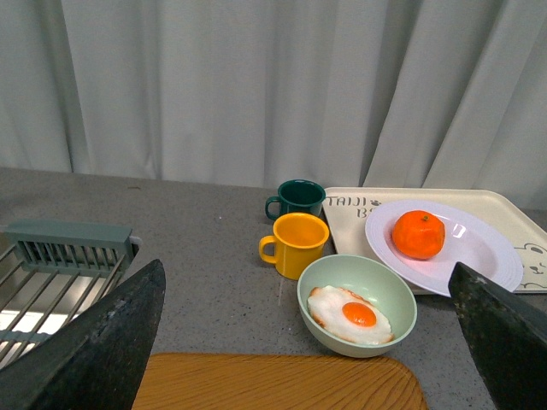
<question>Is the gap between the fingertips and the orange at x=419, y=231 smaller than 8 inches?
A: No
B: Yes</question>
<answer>A</answer>
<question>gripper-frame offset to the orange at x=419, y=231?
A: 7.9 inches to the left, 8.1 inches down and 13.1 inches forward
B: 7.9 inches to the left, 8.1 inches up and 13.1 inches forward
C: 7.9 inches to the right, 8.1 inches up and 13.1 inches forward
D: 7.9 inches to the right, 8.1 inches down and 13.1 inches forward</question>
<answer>D</answer>
